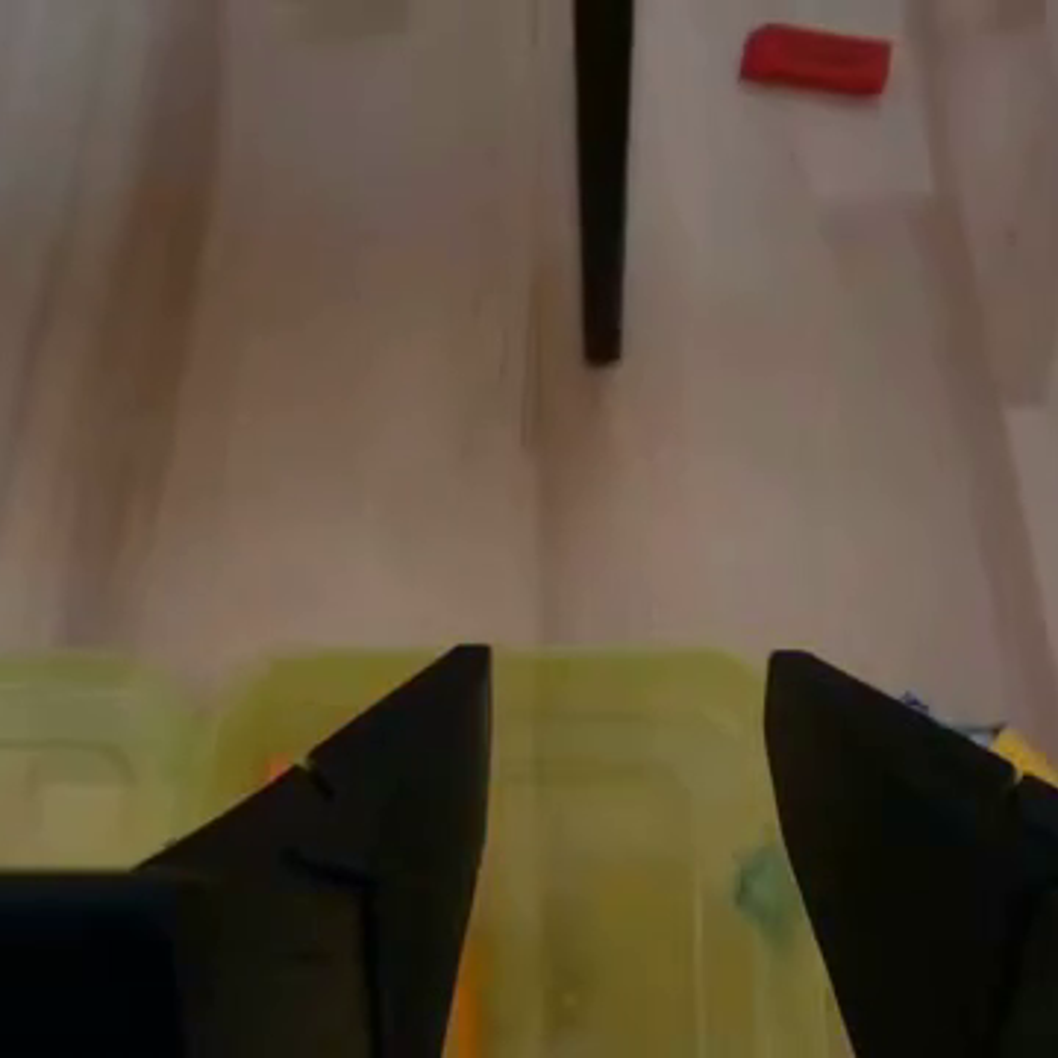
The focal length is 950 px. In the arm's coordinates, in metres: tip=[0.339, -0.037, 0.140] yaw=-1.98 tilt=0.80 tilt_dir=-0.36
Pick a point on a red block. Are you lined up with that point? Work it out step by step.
Red block: at (815, 60)
Where the gripper would land if lowered straight down: (631, 864)
Gap right in the picture ≈ 0.073 m
Gap up in the picture ≈ 0.264 m
Picture right, in the arm's axes = (cos(yaw), sin(yaw)) = (cos(-1.98), sin(-1.98)) = (-0.398, -0.917)
Picture up, in the arm's axes = (-sin(yaw), cos(yaw)) = (0.917, -0.398)
Move = gap right × picture right + gap up × picture up = 0.073 × (-0.398, -0.917) + 0.264 × (0.917, -0.398) = (0.213, -0.172) m
Goal = tip + move = (0.339, -0.037) + (0.213, -0.172) = (0.552, -0.209) m
Distance to move = √(0.213² + (-0.172)²) = 0.274 m
Lined up (within 0.02 m)? 0.274 ≥ 0.02, so no
